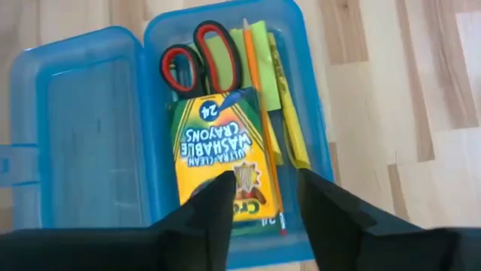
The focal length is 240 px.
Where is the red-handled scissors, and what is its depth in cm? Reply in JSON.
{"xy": [204, 70], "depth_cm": 21.6}
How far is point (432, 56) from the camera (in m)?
0.23
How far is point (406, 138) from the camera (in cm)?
22.4
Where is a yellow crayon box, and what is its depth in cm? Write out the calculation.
Pixel: (216, 130)
Edge pixels: (175, 167), (265, 151)
Size in the image = √((265 − 175)² + (167 − 151)²) = 91 px
Actual size ≈ 6.7 cm
Depth = focal length × actual size / size in the image = 240 × 6.7 / 91 = 17.7 cm
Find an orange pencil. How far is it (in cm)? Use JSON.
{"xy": [248, 33], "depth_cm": 20.9}
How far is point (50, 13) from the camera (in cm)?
26.0
